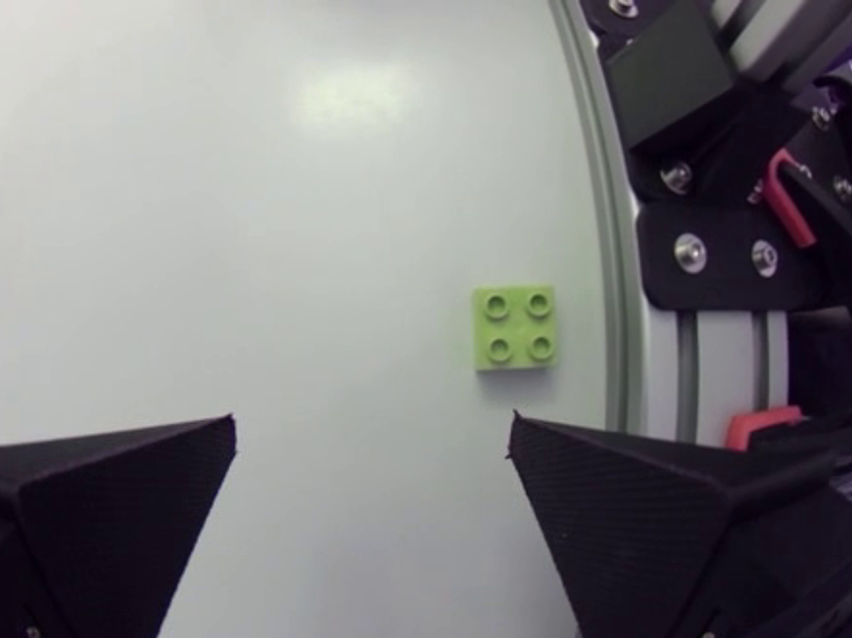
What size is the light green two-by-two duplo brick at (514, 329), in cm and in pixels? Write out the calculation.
Physical size ≈ 3.2 cm
Edges: (512, 286), (516, 368)
Apparent size = √((516 - 512)² + (368 - 286)²) = 82 px
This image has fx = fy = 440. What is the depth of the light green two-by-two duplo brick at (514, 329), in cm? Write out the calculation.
Distance from the camera = focal length · physical size / apparent size = 440 · 3.2 / 82 = 17.2 cm
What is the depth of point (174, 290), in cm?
20.4
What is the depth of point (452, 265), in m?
0.182
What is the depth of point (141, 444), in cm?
6.5
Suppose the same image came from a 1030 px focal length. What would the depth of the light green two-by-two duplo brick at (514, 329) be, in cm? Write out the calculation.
Distance from the camera = focal length · physical size / apparent size = 1030 · 3.2 / 82 = 40.2 cm
